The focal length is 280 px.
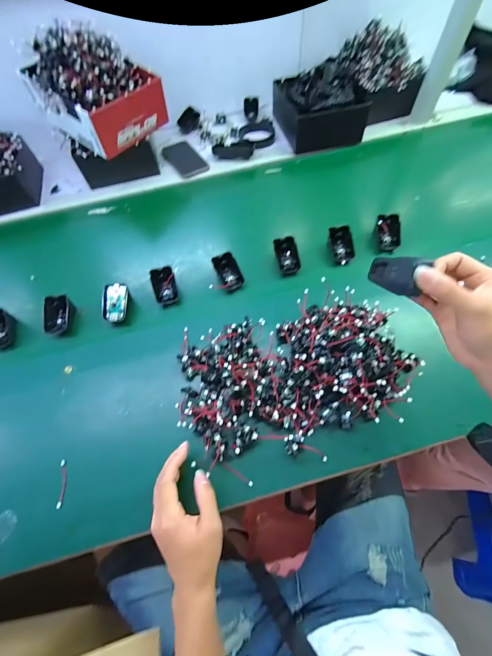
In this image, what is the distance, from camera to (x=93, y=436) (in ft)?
1.38

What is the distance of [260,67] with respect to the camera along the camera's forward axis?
81.8cm

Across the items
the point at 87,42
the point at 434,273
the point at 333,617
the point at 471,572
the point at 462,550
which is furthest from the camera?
the point at 462,550

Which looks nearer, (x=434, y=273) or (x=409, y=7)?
(x=434, y=273)

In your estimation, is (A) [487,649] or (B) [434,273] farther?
(A) [487,649]

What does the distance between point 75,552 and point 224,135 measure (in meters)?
0.95

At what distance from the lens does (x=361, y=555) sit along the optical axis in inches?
16.28

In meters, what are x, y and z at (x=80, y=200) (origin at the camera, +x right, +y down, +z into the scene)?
(-0.415, -0.320, 0.704)

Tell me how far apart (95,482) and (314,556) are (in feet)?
1.17

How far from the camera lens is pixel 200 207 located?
876 mm

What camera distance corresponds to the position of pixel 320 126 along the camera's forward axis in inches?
27.44

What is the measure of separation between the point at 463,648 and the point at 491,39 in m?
1.83

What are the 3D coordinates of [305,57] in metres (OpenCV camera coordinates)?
(0.168, -0.769, 0.799)

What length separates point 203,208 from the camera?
88.2 cm

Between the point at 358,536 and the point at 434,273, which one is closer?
the point at 434,273

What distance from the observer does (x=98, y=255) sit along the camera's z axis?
2.605 ft

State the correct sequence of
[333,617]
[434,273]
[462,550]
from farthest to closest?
[462,550], [333,617], [434,273]

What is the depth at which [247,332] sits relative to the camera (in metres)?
0.46

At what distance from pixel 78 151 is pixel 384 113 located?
772mm

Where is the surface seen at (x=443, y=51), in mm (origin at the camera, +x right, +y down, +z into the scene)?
(447, -625, 635)

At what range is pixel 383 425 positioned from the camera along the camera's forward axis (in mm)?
404

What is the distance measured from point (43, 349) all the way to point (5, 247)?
1.337 ft

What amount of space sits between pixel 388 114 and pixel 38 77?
0.82 m
